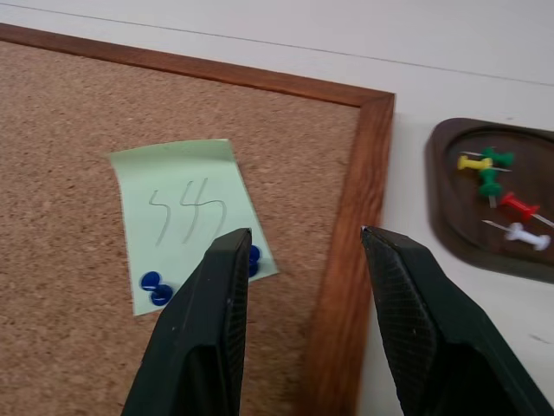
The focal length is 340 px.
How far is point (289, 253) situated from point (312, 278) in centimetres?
1.3

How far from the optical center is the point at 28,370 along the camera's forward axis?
0.102 m

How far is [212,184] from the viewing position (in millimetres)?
150

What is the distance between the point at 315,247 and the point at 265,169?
0.046m

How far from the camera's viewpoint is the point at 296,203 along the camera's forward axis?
14.6 cm

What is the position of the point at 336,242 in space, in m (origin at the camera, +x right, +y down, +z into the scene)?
(0.025, 0.013, 0.132)

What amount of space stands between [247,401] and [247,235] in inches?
1.95

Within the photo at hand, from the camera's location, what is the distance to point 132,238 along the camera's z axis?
0.132 metres

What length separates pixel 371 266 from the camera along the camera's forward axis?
0.094 m

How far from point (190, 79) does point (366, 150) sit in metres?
0.113

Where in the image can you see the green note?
[188,217]

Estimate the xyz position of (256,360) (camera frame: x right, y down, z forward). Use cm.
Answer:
(-0.5, 4.8, 10.6)

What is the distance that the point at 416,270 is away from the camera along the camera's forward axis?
71 millimetres

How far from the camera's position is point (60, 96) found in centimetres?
18.7

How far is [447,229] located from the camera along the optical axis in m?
0.141

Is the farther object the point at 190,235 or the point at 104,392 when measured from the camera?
the point at 190,235

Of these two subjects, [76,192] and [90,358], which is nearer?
[90,358]

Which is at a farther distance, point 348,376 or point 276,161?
point 276,161

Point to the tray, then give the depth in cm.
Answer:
[498, 208], 14.7 cm
